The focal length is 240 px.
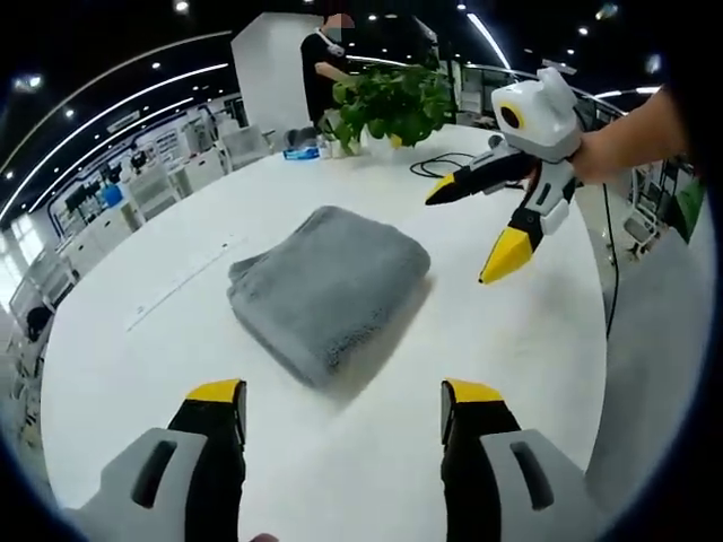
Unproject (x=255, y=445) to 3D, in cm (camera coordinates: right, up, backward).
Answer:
(-8.6, -14.6, -15.4)

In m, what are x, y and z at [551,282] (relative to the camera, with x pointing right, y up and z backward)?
(0.266, -0.010, -0.246)

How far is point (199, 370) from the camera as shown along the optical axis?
21.3 centimetres

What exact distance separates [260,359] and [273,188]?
1.709 feet

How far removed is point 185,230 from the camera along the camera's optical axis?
503 mm

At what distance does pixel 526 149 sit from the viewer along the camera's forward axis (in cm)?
16.0

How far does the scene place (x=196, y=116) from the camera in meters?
3.483

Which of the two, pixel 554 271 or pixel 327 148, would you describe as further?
pixel 327 148

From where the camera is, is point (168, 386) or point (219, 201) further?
point (219, 201)

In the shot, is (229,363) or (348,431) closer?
(348,431)

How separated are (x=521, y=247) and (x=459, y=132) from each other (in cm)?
129.1

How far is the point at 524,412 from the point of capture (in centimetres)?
14.4

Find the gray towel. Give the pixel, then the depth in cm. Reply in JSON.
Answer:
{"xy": [328, 290], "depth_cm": 22.4}

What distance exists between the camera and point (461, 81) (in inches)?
169.00

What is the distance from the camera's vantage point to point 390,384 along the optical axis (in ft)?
0.628

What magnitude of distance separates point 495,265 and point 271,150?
111.69 inches

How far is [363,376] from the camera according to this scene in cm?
20.0

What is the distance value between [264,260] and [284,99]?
319.9 centimetres
